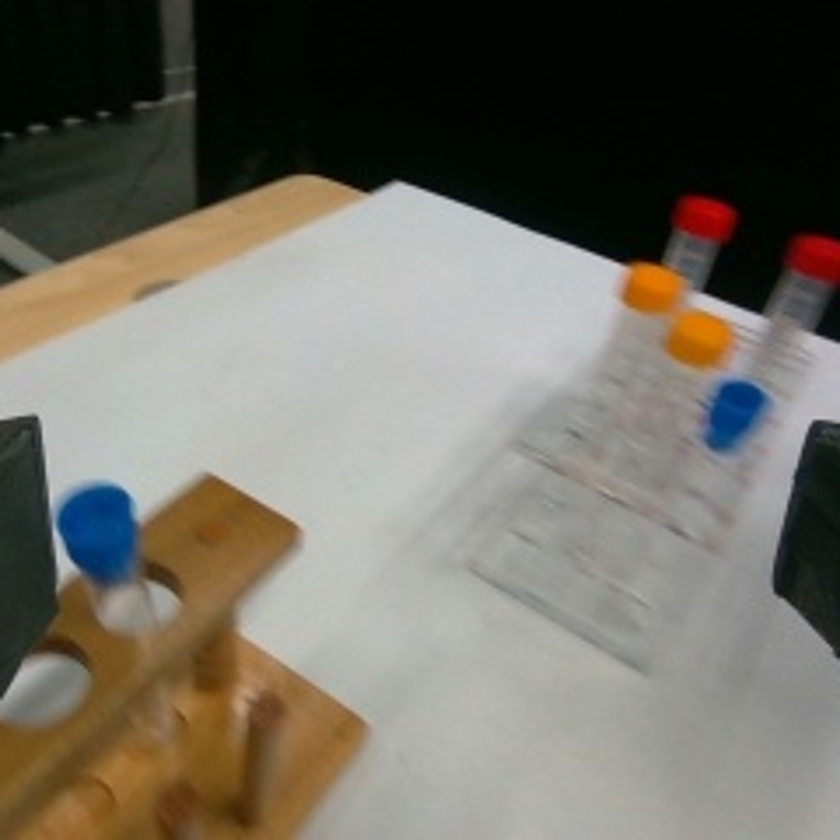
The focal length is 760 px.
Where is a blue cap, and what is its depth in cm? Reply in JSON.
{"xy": [99, 519], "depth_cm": 16.0}
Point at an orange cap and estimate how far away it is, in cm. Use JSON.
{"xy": [656, 285], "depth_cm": 27.8}
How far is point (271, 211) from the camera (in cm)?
62.0
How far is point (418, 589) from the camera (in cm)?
30.8
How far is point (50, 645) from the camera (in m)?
0.178
